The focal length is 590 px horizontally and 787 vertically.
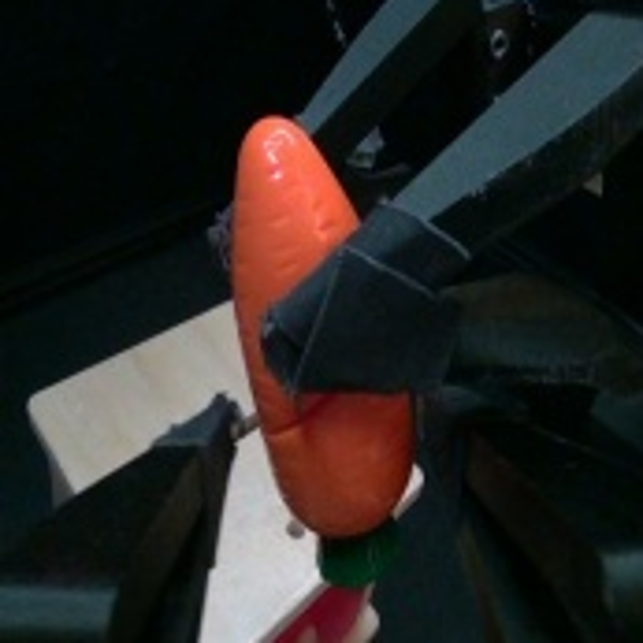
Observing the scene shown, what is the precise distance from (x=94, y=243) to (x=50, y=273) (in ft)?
0.171

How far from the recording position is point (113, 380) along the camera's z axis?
309mm

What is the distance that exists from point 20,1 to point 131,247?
7.78 inches

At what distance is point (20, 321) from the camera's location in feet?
1.668

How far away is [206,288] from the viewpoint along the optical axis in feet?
1.959

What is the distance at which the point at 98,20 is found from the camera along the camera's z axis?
1.639 feet

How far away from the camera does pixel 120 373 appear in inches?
12.35

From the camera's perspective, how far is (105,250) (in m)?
0.570

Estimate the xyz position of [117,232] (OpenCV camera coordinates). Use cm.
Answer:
(-20.8, -6.8, 58.6)

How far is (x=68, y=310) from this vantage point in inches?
20.94

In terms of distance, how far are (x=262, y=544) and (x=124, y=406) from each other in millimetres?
93

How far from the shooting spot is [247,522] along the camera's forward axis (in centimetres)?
27.4

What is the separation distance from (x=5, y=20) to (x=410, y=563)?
1.461 feet

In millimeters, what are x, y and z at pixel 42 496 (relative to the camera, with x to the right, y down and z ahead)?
(-197, 93, 401)

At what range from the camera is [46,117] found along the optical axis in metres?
0.496

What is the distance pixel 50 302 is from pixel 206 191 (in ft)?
0.645

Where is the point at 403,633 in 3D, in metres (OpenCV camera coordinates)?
(0.055, 0.158, 0.393)
